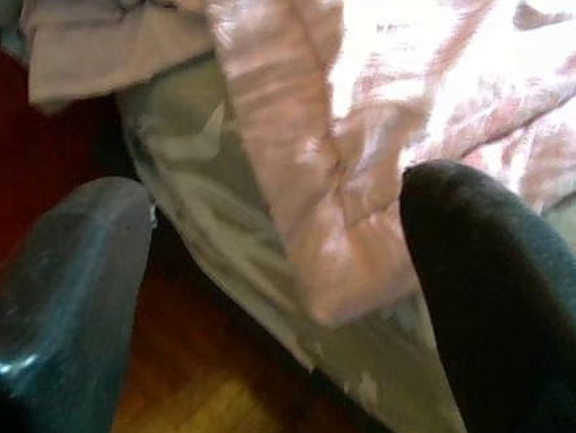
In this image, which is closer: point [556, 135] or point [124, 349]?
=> point [124, 349]
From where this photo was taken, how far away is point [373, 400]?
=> about 0.408 m
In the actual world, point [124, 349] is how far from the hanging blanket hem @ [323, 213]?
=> about 0.215 m
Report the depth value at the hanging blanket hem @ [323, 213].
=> about 0.289 m
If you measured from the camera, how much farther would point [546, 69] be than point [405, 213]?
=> about 0.182 m
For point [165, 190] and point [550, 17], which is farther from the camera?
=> point [165, 190]
